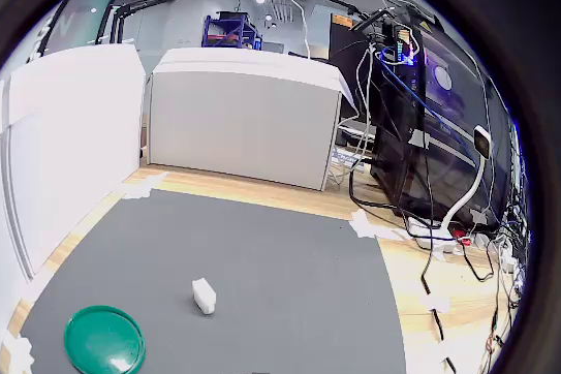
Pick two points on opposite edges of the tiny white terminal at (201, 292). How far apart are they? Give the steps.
True size ≈ 3.4 cm
Edge pixels: (193, 280), (214, 311)
Apparent size = √((214 - 193)² + (311 - 280)²) = 37 px
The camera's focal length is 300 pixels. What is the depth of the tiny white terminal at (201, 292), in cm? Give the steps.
Depth = focal length × true size / apparent size = 300 × 3.4 / 37 = 27.6 cm
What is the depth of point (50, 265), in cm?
27.3
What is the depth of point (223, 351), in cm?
22.2
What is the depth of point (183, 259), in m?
0.321
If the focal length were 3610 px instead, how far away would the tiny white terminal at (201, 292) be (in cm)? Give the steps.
Depth = focal length × true size / apparent size = 3610 × 3.4 / 37 = 331.7 cm
